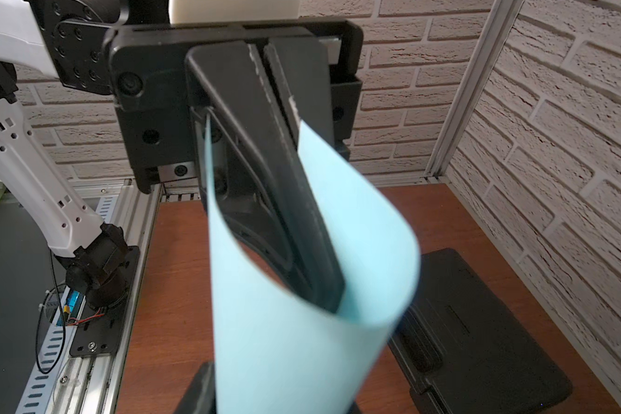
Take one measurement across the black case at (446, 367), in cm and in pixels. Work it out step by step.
Actual span ≈ 19.4 cm
Edges: (411, 398), (511, 312)
Span in pixels = √((511 - 411)² + (398 - 312)²) = 132 px
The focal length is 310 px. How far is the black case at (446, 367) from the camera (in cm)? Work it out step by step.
Distance = focal length × actual span / span in pixels = 310 × 19.4 / 132 = 45.6 cm
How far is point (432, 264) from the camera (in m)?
0.525
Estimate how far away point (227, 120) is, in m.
0.098
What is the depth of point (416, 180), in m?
0.818
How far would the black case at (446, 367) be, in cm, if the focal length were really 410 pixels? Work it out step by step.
Distance = focal length × actual span / span in pixels = 410 × 19.4 / 132 = 60.3 cm
